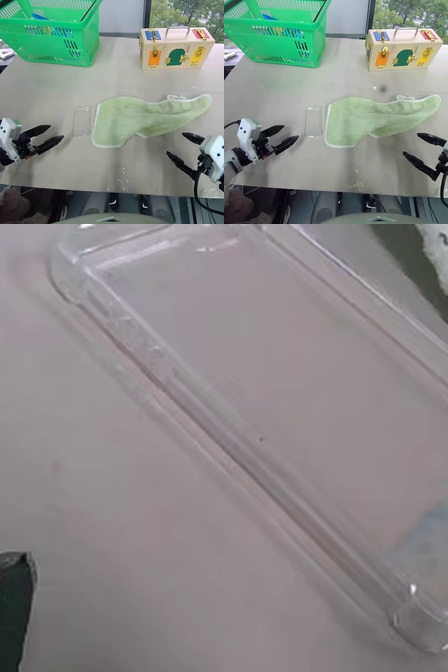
### Estimate depth: the surface at (x=436, y=453).
Looks like 16.5 cm.

### Given the surface at (x=432, y=438) and the surface at (x=94, y=538), return the one farther from the camera.
The surface at (x=432, y=438), it's more distant.

### If you measured straight from the case at (x=333, y=417) to the surface at (x=243, y=252) with a ruler, what would you get?
Just about 5.3 cm.

### Give the depth of the case at (x=333, y=417) relative to the camera.
Close to 16.6 cm.

### distance from camera to the surface at (x=243, y=252)?
Close to 19.7 cm.

### Can you tell how far the surface at (x=173, y=619) is from the camera?
Close to 12.6 cm.

